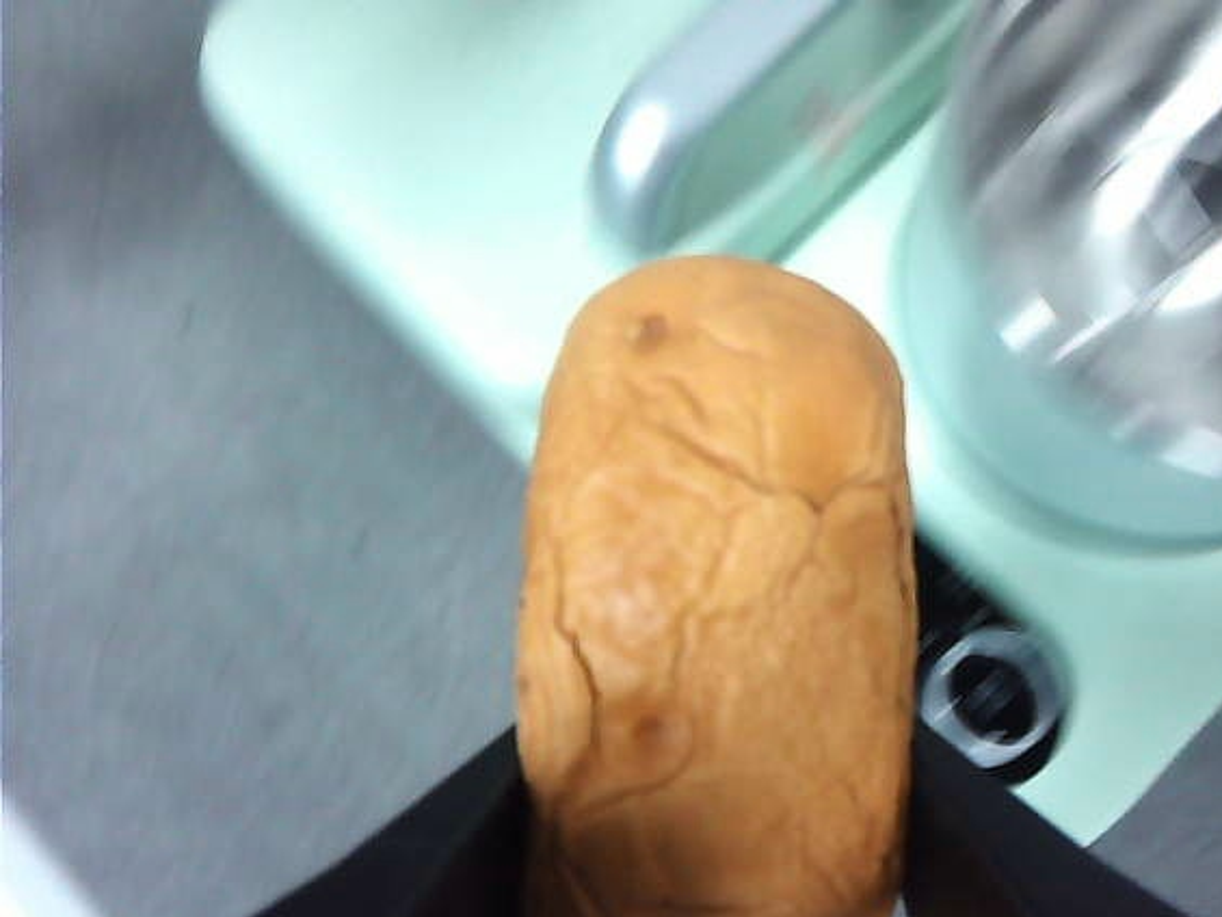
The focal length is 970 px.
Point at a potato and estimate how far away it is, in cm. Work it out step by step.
Position in the image: (714, 628)
Endpoints: (517, 638), (915, 638)
Size in pixels = 915 - 517 = 398 px
True size ≈ 4.4 cm
Distance = focal length * true size / size in pixels = 970 * 4.4 / 398 = 10.7 cm
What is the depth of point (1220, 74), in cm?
20.0
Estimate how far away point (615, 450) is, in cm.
10.9
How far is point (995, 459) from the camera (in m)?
0.27
